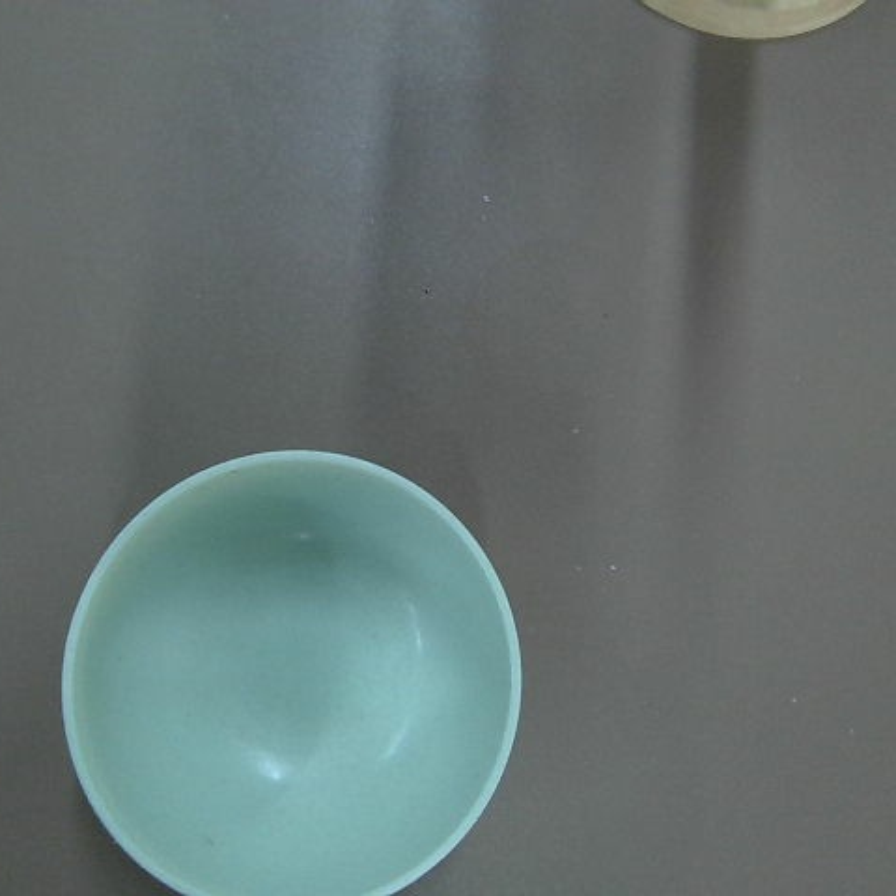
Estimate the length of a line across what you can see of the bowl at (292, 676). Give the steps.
True span ≈ 13.5 cm
Edge pixels: (64, 673), (519, 673)
Span in the image = 519 - 64 = 455 px
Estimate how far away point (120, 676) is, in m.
0.275
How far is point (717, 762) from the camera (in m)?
0.316
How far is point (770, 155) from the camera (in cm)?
34.6
